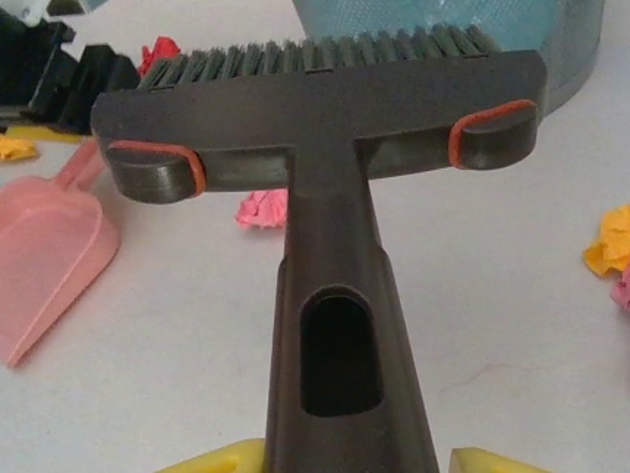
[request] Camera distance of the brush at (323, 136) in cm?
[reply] 15.4 cm
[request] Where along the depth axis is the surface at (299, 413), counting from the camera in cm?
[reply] 7.9 cm
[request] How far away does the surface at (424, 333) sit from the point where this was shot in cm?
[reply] 30.8 cm
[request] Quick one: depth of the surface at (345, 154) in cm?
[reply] 14.3 cm
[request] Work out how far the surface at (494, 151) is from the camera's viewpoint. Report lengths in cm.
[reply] 15.3 cm
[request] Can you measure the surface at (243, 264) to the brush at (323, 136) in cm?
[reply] 24.0 cm
